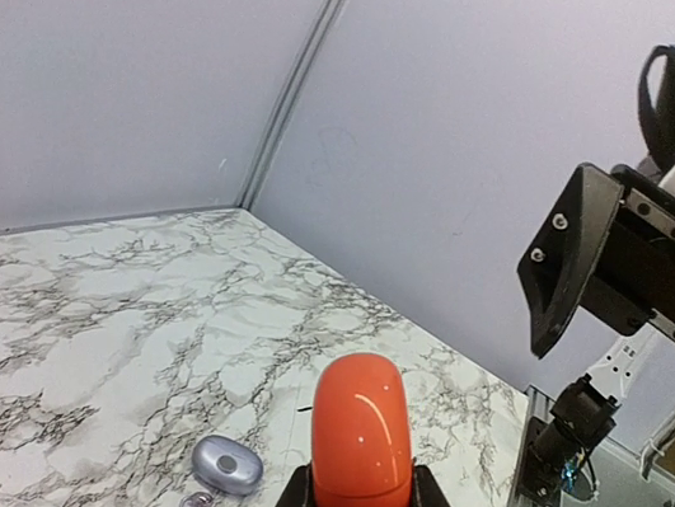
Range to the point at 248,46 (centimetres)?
Close to 72.1 centimetres.
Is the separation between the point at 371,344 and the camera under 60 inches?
Yes
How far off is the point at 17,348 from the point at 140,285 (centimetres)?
About 20.4 centimetres, straight-line.
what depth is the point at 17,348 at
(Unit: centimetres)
Depth: 33.9 centimetres.
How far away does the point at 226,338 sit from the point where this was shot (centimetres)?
About 51.2 centimetres.
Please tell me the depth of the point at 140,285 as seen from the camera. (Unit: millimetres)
Maybe 528 millimetres.
